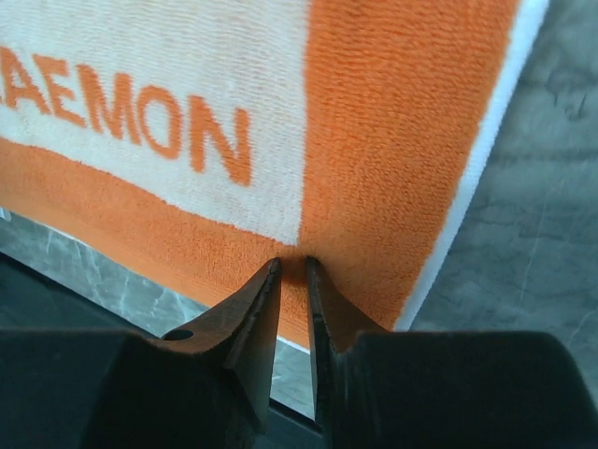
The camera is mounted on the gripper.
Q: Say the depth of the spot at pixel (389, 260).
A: 13.2 cm
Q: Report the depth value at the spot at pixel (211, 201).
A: 15.3 cm
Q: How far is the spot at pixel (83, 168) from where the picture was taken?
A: 18.1 cm
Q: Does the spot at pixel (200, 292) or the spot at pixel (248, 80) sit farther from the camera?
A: the spot at pixel (200, 292)
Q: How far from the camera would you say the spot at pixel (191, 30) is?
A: 11.8 cm
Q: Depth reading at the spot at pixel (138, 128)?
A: 15.0 cm
